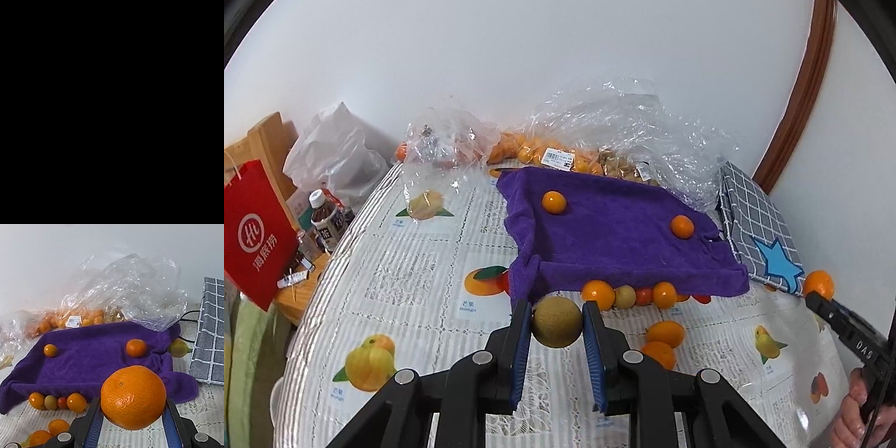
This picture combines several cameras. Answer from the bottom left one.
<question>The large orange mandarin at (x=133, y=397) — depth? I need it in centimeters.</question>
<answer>9.6 centimeters.</answer>
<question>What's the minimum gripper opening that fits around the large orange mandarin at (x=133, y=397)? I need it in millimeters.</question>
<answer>39 millimeters.</answer>
